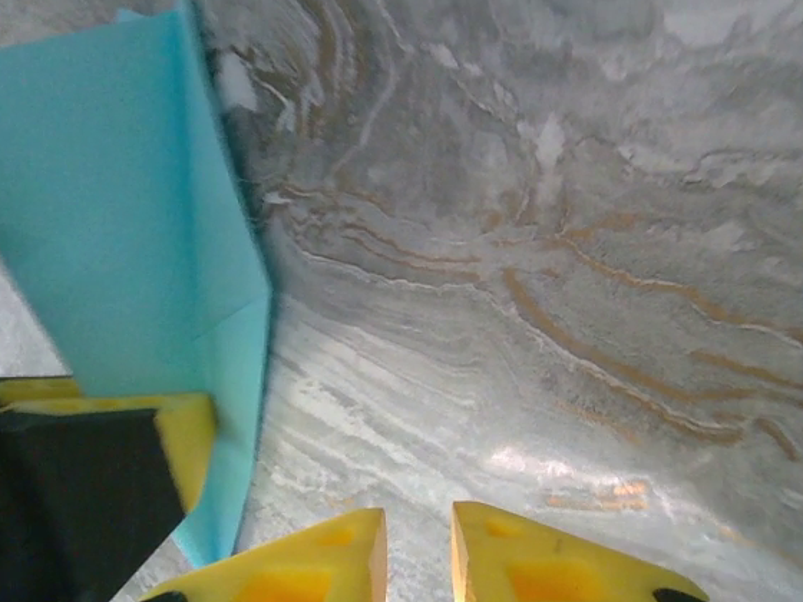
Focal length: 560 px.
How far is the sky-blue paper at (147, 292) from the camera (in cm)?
16.0
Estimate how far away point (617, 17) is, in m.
0.097
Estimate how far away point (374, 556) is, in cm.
7.7
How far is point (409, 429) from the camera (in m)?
0.144
